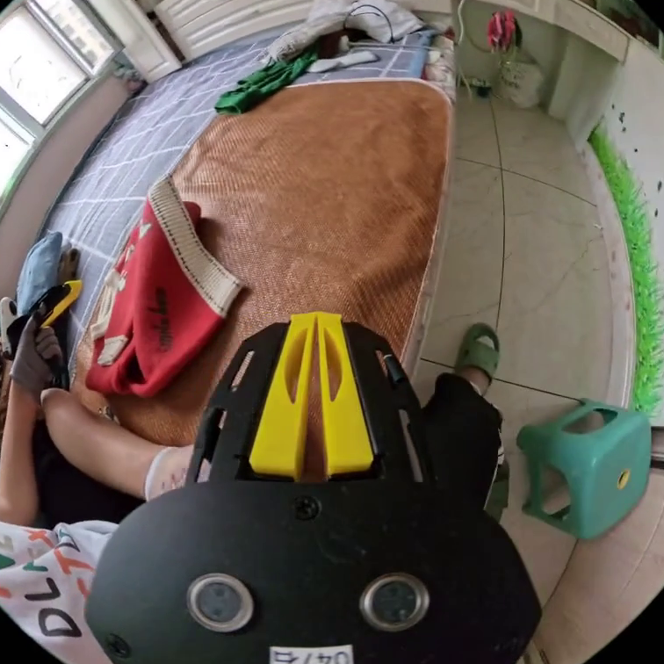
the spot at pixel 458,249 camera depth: 36.4 inches
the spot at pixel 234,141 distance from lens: 20.4 inches
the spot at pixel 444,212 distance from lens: 13.9 inches
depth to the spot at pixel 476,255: 35.5 inches
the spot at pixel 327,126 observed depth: 17.8 inches
